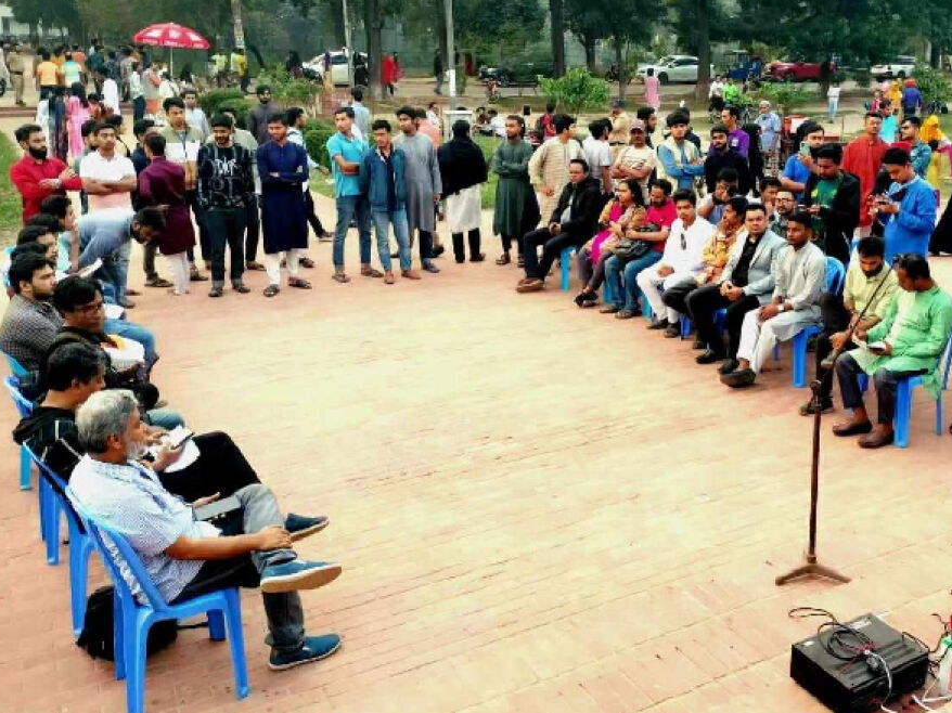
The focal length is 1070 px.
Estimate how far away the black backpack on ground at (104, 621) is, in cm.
410.5
